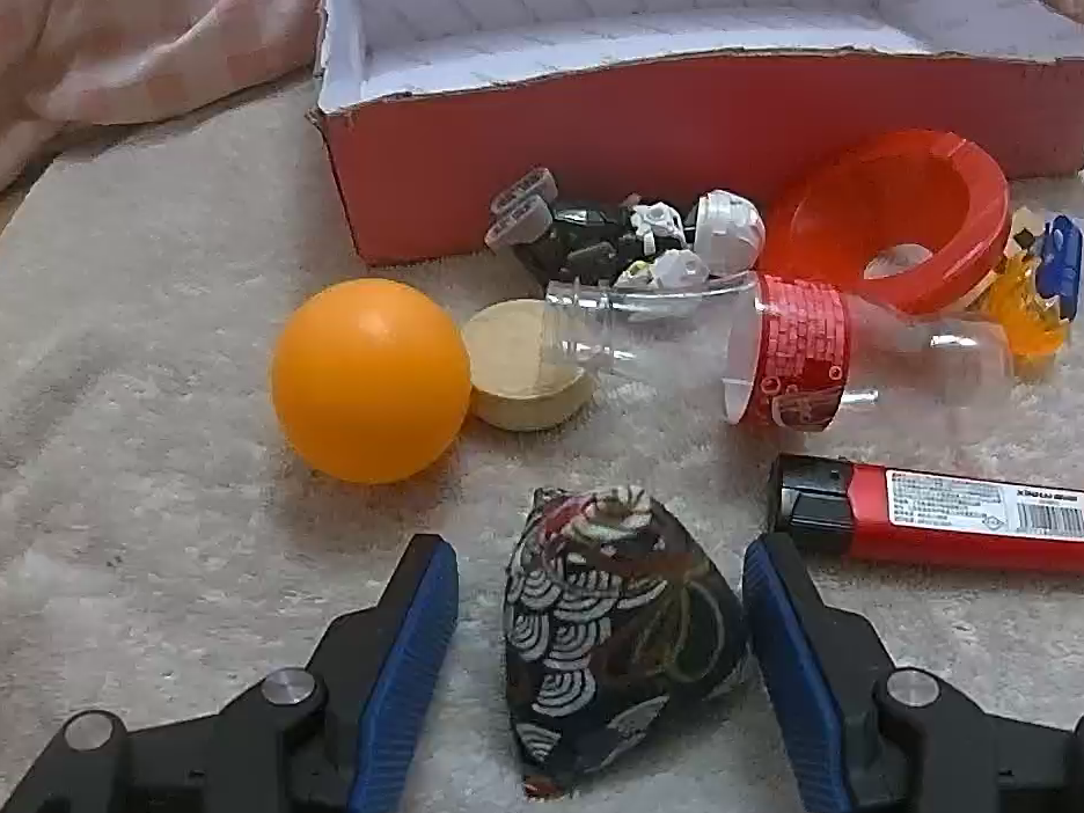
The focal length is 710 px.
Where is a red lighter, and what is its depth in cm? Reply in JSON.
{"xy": [868, 511], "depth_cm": 12.5}
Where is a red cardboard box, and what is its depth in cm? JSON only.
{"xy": [654, 14], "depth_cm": 31.1}
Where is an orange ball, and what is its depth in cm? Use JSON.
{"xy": [372, 375], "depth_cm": 11.9}
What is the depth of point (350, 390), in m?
0.118
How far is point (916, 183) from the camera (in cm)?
18.3
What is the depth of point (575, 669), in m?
0.096
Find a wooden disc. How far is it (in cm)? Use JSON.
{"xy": [520, 390], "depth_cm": 14.3}
